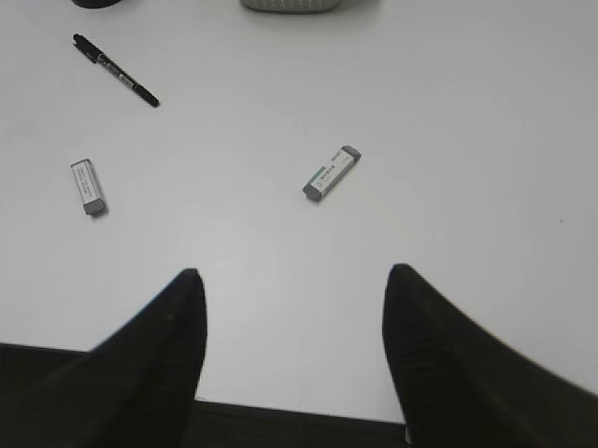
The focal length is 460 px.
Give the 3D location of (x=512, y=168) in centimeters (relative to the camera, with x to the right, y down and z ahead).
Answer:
(17.7, -3.2, 38.6)

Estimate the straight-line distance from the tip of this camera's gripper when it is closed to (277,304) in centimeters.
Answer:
23.0

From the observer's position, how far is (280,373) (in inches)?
12.71

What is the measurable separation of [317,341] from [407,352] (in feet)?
0.78

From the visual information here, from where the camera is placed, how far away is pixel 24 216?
398mm

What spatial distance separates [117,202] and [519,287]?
33.1 cm

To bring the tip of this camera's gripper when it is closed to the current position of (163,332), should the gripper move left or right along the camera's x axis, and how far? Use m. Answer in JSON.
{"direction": "left", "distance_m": 0.025}

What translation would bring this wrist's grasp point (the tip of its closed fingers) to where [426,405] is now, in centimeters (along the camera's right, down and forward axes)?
(2.6, 1.4, -3.0)

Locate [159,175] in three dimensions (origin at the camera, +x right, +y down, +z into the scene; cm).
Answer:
(-12.6, -2.8, 40.8)

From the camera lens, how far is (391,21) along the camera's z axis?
1.568ft

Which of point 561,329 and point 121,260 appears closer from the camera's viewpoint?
point 561,329

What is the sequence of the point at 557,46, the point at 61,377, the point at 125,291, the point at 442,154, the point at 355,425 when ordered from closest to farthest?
the point at 61,377, the point at 355,425, the point at 125,291, the point at 442,154, the point at 557,46

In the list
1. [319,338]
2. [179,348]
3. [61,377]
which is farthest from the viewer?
[319,338]

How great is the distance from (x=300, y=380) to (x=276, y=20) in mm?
364

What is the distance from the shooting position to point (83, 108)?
1.480 ft

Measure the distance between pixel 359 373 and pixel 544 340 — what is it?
0.13 m

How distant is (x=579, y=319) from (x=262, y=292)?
228 millimetres

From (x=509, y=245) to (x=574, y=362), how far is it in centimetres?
9.0

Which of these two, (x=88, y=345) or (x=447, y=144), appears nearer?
(x=88, y=345)

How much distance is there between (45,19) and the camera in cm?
51.8

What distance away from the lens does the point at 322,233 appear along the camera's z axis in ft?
1.21

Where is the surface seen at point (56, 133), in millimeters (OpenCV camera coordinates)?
(-232, -69, 438)

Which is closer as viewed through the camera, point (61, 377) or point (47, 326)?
point (61, 377)

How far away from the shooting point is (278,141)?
416 millimetres

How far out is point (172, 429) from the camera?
93 mm

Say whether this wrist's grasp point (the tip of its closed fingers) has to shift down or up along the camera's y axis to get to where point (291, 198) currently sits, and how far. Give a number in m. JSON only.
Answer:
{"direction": "up", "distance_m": 0.032}

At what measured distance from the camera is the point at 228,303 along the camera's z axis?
0.35 m
